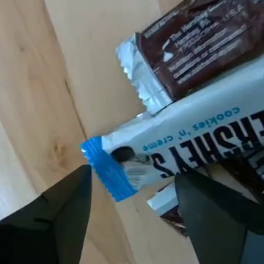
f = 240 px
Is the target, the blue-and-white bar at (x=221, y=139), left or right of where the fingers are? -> That's right.
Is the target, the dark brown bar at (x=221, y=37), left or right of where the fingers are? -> That's right.
